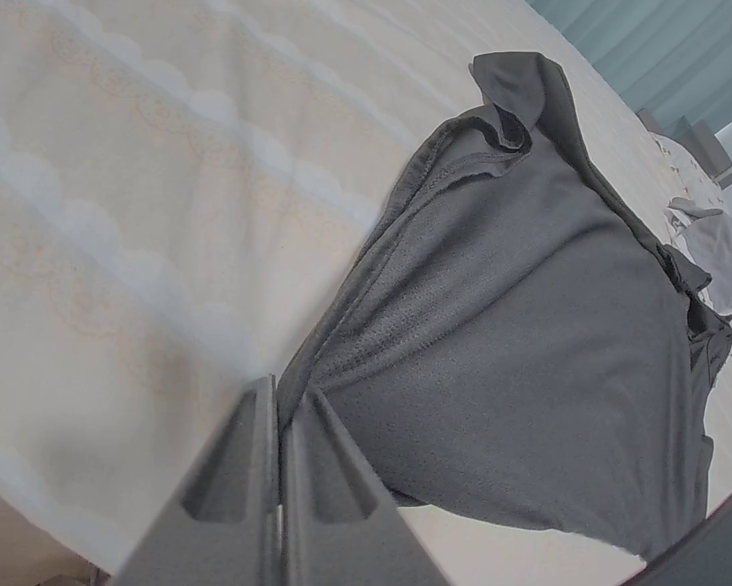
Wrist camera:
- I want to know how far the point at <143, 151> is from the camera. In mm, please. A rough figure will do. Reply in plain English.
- The depth is 101 millimeters.
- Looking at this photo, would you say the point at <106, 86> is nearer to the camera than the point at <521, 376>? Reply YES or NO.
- YES
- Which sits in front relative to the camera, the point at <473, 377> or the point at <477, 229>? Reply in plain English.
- Going with the point at <473, 377>.
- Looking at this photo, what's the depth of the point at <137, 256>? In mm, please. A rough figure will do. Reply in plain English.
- 94 millimeters or so.
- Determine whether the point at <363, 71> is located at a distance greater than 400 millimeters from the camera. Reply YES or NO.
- NO
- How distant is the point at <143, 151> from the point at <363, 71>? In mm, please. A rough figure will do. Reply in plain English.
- Somewhere around 150 millimeters.
